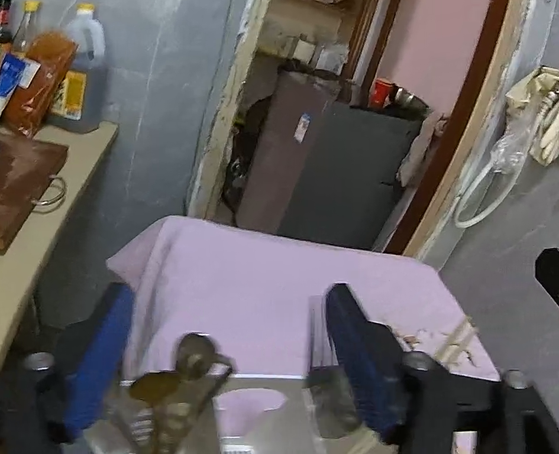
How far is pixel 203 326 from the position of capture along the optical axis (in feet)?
1.206

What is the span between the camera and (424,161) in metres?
1.311

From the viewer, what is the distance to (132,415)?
15.6 cm

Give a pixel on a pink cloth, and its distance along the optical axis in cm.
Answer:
(247,287), 44.1 cm

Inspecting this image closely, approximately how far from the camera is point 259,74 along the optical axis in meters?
1.919

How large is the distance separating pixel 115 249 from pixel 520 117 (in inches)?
45.10

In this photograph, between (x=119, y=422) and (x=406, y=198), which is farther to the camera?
(x=406, y=198)

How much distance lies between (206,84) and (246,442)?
0.679 m

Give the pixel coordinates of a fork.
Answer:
(324,369)

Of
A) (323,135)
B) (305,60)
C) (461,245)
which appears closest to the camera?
(461,245)

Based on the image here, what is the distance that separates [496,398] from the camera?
7.3cm

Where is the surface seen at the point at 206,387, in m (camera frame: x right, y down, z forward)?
(-0.035, 0.084, 0.173)

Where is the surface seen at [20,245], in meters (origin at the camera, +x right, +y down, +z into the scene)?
(-0.290, 0.027, 0.337)

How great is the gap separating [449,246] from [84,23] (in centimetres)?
117.9

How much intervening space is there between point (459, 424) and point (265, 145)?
1599 mm

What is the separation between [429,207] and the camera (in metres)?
1.100

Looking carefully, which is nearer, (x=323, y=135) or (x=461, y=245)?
(x=461, y=245)

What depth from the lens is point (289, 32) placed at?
190.8cm

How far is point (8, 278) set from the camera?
0.296 metres
